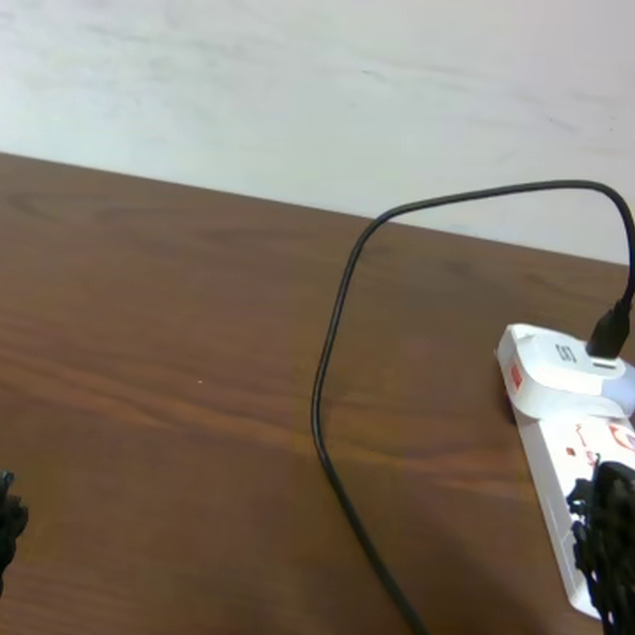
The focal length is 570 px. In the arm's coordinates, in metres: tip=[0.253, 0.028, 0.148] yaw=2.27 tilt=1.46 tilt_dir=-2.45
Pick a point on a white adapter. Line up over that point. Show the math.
White adapter: pixel (575, 390)
Where the gripper would land: below the picture
Error right in the picture ≈ 0.173 m
Error up in the picture ≈ 0.188 m
Picture right, in the arm's axes = (cos(yaw), sin(yaw)) = (cos(2.27), sin(2.27)) = (-0.644, 0.765)
Picture up, in the arm's axes = (-sin(yaw), cos(yaw)) = (-0.765, -0.644)
Move = error right × picture right + error up × picture up = 0.173 × (-0.644, 0.765) + 0.188 × (-0.765, -0.644) = (-0.255, 0.011) m
Goal = tip + move = (0.253, 0.028) + (-0.255, 0.011) = (-0.002, 0.039) m
Length of the move = √((-0.255)² + 0.011²) = 0.255 m
Lined up before moving (within 0.02 m)? 0.255 ≥ 0.02, so no
